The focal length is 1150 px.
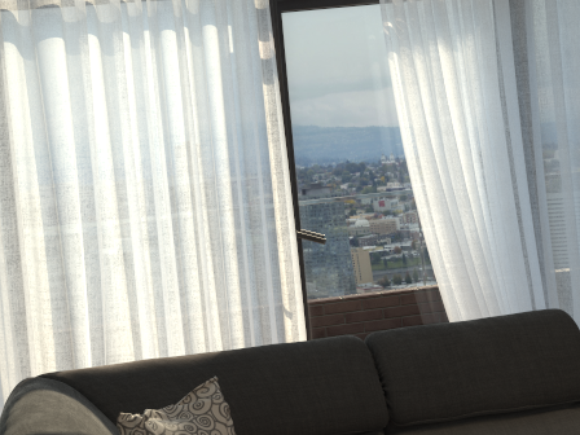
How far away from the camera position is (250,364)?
329cm

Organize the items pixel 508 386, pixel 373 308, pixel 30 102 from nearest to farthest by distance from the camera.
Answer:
pixel 508 386 < pixel 30 102 < pixel 373 308

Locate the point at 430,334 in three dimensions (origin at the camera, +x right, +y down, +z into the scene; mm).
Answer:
(417, 347, 3416)

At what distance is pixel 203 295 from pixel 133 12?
1.20 meters

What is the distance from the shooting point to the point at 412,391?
10.7 ft

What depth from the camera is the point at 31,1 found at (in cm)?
469

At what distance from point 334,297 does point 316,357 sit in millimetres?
2073

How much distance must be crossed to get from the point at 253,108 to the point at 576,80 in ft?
4.74

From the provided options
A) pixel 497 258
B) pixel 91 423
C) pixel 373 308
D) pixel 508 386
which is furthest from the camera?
pixel 373 308

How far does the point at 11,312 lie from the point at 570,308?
96.3 inches

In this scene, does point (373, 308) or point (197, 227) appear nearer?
point (197, 227)

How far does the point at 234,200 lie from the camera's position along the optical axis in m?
4.79

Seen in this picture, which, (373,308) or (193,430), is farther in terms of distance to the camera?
(373,308)

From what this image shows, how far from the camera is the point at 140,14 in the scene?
15.4 feet

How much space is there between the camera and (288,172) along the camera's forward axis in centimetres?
483

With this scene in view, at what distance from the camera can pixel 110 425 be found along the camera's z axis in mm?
3030

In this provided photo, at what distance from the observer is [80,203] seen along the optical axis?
4.68 meters

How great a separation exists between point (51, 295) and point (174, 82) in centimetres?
103

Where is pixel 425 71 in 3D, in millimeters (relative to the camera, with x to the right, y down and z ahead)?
(572, -617, 4854)

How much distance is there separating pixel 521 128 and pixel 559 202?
0.40 meters

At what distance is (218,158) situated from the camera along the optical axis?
16.1 ft

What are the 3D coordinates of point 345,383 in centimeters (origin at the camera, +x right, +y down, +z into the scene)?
(16, 47, 326)

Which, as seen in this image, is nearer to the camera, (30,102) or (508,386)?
(508,386)
